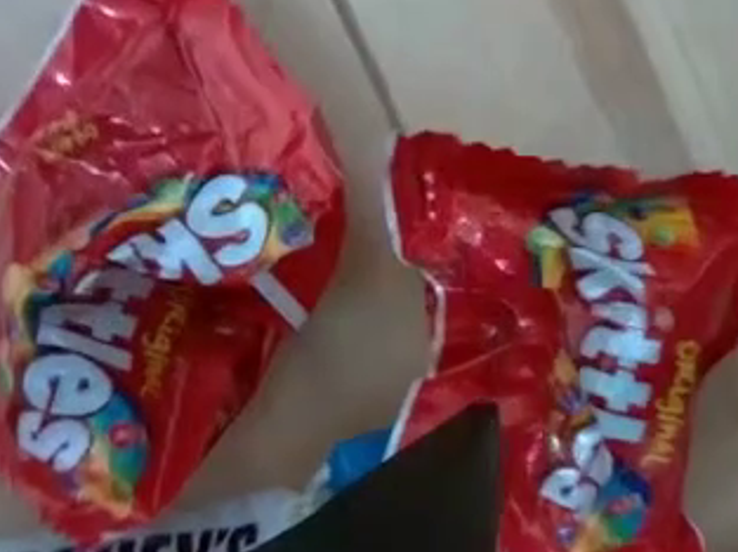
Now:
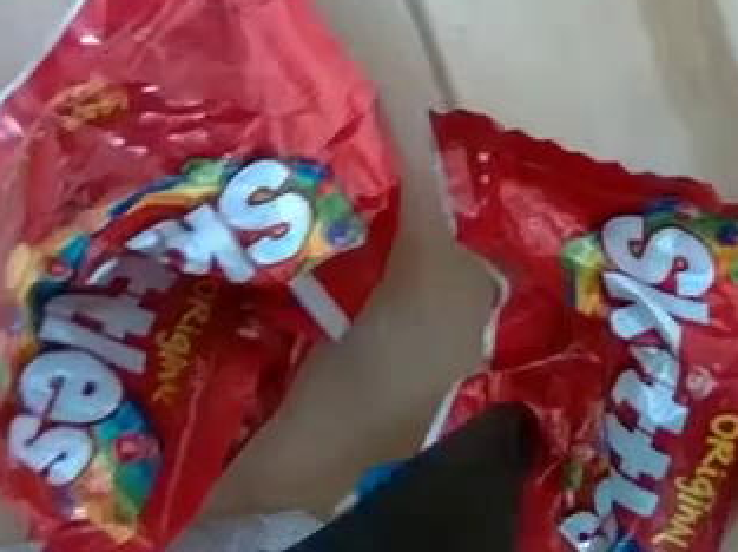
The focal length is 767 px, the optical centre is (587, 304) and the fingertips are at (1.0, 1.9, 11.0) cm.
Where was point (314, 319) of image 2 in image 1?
[277, 312]
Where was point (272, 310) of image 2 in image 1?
[241, 307]
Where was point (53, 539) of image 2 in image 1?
[62, 518]
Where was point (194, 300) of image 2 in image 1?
[171, 303]
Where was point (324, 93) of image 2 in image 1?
[271, 112]
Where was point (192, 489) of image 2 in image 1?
[179, 468]
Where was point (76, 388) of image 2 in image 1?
[72, 385]
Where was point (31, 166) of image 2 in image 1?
[18, 196]
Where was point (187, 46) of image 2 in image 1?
[148, 79]
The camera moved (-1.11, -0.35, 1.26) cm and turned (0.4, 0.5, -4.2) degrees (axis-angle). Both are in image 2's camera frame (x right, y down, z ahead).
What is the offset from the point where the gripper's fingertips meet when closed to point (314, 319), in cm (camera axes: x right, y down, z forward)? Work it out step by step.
In image 1: (277, 312)
Lens distortion: small
Without the rotation = (277, 312) rotated by (-0.4, -0.5, 4.2) degrees = (269, 294)
Shift in x = 269 - 314 = -45 px
Pixels from centre = 269 - 587 = -318 px
Depth = (focal length × move right - pixels from centre × move ahead) / shift = (767 × (-1.11) - (-318) × 1.26) / (-45) = (-851.37 - (-400.68)) / (-45) = -450.69 / (-45) = 10.0 cm
Right of the camera = (x - centre x) × depth / focal length = (314 - 587) × 10.0 / 767 = -3.6 cm
Down from the camera = (y - centre y) × depth / focal length = (319 - 304) × 10.0 / 767 = 0.2 cm
From the fingertips = (right, down, depth) - fingertips = (-3.6, 0.2, 10.0) - (1.0, 1.9, 11.0) = (-4.6, -1.7, -1.0) cm
Would the fingertips close on that exact spot? no
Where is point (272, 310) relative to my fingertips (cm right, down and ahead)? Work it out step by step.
In image 1: (241, 307)
Lens distortion: small
Without the rotation = (241, 307) rotated by (-0.4, -0.5, 4.2) degrees = (233, 287)
Shift in x = 233 - 272 = -39 px
Pixels from centre = 233 - 587 = -354 px
Depth = (focal length × move right - pixels from centre × move ahead) / shift = (767 × (-1.11) - (-354) × 1.26) / (-39) = (-851.37 - (-446.04)) / (-39) = -405.33 / (-39) = 10.4 cm
Right of the camera = (x - centre x) × depth / focal length = (272 - 587) × 10.4 / 767 = -4.3 cm
Down from the camera = (y - centre y) × depth / focal length = (310 - 304) × 10.4 / 767 = 0.1 cm
From the fingertips = (right, down, depth) - fingertips = (-4.3, 0.1, 10.4) - (1.0, 1.9, 11.0) = (-5.3, -1.8, -0.6) cm
Would the fingertips close on that exact spot? no
